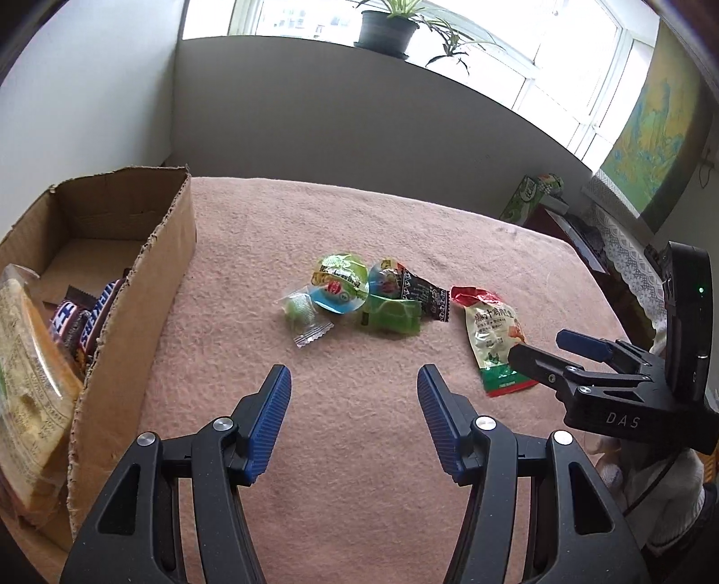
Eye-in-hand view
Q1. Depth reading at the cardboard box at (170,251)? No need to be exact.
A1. Roughly 130 millimeters

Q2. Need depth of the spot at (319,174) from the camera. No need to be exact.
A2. Roughly 695 millimeters

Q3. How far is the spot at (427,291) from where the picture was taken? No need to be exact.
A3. Roughly 202 millimeters

